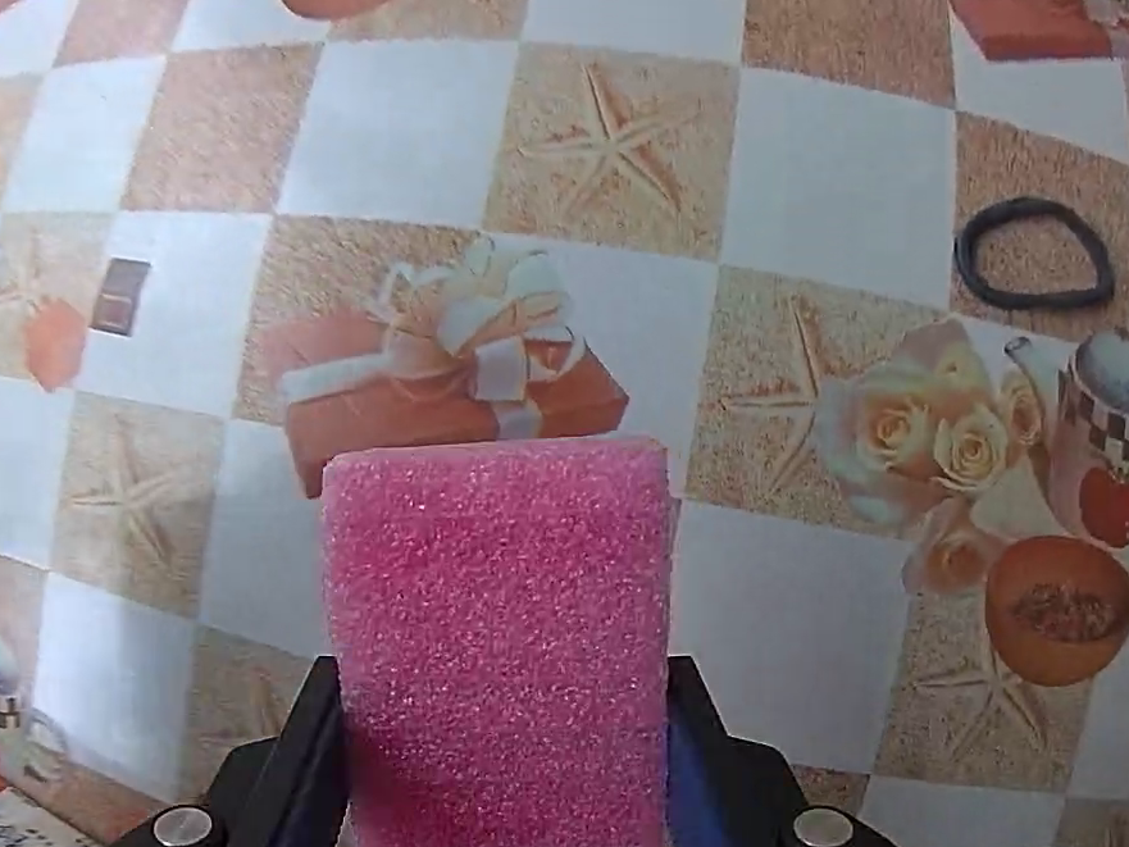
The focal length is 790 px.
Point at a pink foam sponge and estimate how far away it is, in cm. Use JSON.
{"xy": [504, 663], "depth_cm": 10.1}
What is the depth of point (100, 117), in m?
0.245
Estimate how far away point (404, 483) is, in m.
0.103
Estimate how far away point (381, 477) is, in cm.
10.4
